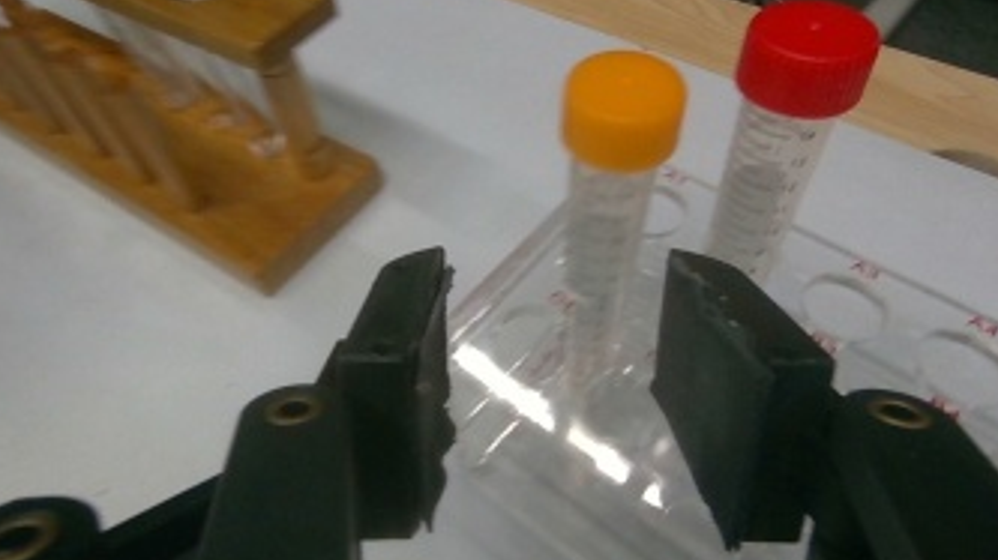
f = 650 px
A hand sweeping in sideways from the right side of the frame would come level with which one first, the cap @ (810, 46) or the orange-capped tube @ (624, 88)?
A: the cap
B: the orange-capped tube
A
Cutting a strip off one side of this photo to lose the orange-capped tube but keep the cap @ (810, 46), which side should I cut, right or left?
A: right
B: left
B
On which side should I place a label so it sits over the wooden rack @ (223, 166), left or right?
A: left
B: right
A
